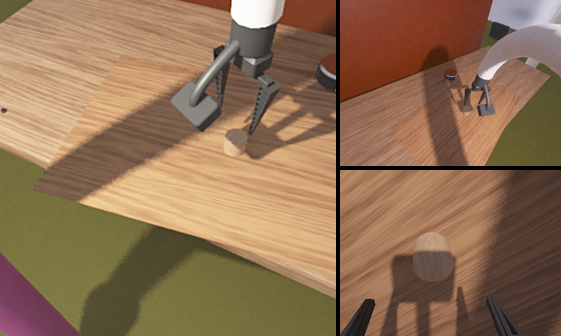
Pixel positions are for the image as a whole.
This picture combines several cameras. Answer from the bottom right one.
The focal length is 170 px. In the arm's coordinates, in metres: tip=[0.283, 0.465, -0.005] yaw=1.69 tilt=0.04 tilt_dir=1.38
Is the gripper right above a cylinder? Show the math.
Cylinder: pixel (432, 257)
Going straight down, the gripper lands at: (428, 250)
Error right in the picture: about 0.004 m
Error up in the picture: about -0.009 m
Picture right, in the arm's axes = (cos(yaw), sin(yaw)) = (cos(1.69), sin(1.69)) = (-0.119, 0.993)
Picture up, in the arm's axes = (-sin(yaw), cos(yaw)) = (-0.993, -0.119)
Move = error right * picture right + error up * picture up = 0.004 * (-0.119, 0.993) + (-0.009) * (-0.993, -0.119) = (0.008, 0.005) m
Goal = tip + move = (0.283, 0.465) + (0.008, 0.005) = (0.291, 0.470) m
Distance to move = sqrt(0.008^2 + 0.005^2) = 0.009 m
Lined up (within 0.02 m)? 0.009 < 0.02, so yes
